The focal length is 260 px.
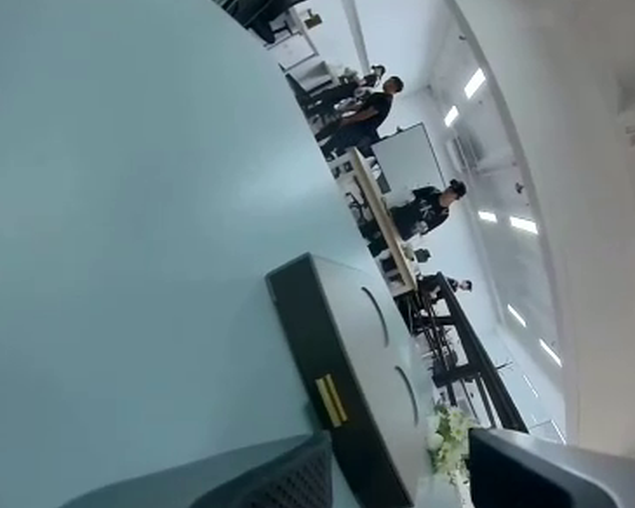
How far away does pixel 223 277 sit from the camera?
19.3 cm

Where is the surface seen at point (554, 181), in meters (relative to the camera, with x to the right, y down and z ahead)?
(2.065, -0.788, 1.784)

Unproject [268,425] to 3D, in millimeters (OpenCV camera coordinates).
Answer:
(-37, 107, 151)

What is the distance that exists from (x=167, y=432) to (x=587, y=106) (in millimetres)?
3260

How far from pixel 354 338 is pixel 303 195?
0.273 meters

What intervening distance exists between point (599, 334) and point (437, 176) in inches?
124.46

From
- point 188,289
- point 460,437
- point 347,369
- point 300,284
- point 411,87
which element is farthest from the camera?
point 411,87

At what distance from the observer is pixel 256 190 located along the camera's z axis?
0.299 m

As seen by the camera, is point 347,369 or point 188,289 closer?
point 188,289

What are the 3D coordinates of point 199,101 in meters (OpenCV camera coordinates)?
(-0.124, -0.154, 0.261)

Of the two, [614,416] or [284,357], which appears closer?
[284,357]

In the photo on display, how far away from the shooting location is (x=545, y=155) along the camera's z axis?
1781 mm

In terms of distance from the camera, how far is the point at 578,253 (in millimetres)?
1775

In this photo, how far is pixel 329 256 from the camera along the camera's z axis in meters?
0.413

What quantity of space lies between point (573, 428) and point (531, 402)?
4.930 feet

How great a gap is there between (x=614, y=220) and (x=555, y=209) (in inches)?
29.56

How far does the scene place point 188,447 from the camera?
0.343 ft

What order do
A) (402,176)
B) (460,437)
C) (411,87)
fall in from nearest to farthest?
(460,437)
(402,176)
(411,87)

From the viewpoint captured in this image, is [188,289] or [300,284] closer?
[188,289]

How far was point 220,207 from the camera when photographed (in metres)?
0.228

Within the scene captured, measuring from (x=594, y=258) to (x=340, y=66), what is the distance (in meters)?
5.025

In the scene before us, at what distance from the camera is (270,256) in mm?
263

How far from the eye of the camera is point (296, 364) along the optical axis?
208 millimetres
